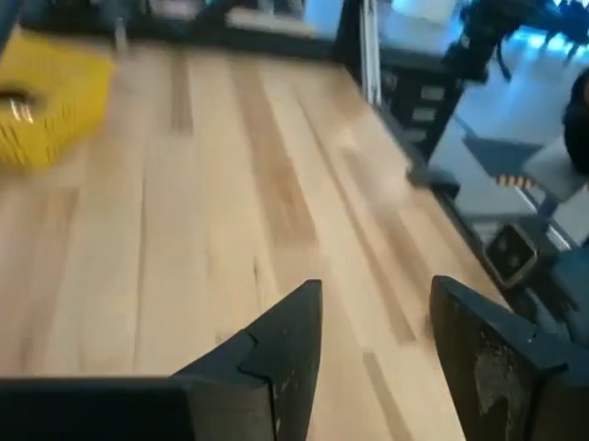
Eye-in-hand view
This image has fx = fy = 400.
Question: Work out how the tool tip must move in its own frame to touch the yellow bin at (43, 120). Report lengths in mm. Answer in a sentence.
Answer: That's 228mm to the left, 29mm up and 194mm forward.

